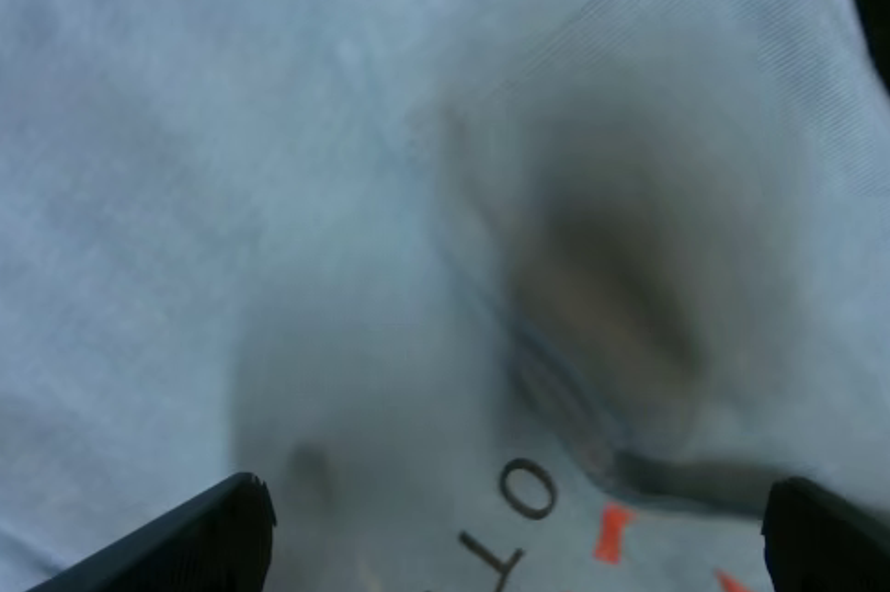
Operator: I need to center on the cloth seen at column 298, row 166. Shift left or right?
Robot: left
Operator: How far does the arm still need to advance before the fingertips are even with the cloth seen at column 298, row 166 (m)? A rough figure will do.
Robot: 0.03
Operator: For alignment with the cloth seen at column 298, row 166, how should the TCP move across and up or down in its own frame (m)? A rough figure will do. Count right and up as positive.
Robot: [-0.04, 0.05]
